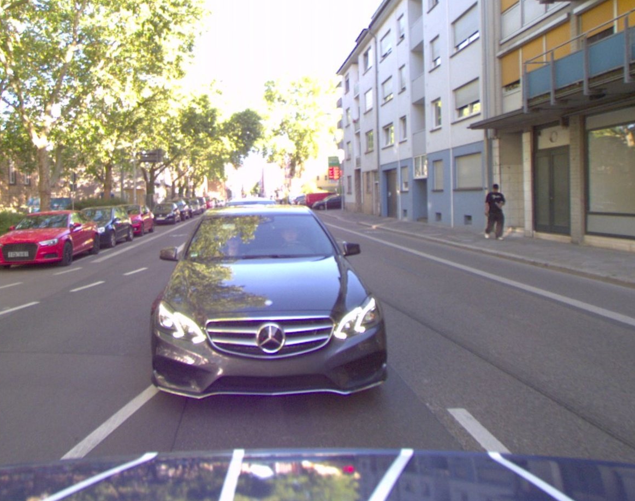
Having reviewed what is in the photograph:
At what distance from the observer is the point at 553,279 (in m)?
10.7

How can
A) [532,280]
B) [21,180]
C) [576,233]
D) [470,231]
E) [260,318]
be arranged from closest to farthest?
[260,318] → [532,280] → [576,233] → [470,231] → [21,180]

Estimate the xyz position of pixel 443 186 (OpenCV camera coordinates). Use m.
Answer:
(5.36, -2.93, 23.21)

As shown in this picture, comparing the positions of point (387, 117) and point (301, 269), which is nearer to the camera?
point (301, 269)

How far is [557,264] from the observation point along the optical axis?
11948 millimetres

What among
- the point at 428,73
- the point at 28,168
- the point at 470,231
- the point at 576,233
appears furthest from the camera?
the point at 28,168

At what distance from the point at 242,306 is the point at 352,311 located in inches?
33.5

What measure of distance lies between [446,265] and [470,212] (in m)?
8.77

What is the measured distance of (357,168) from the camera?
4031 centimetres

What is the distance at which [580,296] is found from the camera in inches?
356

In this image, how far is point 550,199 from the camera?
50.8 feet

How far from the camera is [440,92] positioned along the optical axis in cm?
2253

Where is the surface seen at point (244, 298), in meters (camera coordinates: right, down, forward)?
(-0.60, 0.37, 3.90)

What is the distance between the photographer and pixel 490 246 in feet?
52.0

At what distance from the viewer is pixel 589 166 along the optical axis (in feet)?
45.4

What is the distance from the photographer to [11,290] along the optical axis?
932 centimetres

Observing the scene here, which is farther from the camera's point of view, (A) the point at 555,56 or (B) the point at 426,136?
(B) the point at 426,136

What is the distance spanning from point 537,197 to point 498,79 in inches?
178

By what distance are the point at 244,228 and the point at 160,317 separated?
1.82m

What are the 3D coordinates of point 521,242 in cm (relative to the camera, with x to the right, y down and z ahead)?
(588, -32, 1612)

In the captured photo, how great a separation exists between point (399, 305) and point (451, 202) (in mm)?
15127

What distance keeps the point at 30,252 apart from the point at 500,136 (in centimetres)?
1513

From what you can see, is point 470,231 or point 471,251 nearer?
point 471,251
